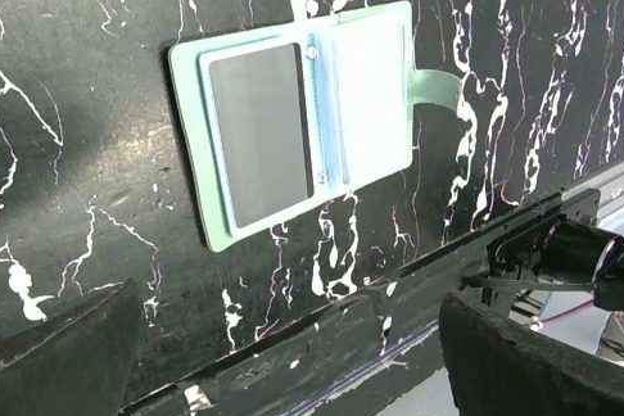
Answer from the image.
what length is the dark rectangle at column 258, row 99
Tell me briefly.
The longest visible dimension of the dark rectangle at column 258, row 99 is 0.083 m.
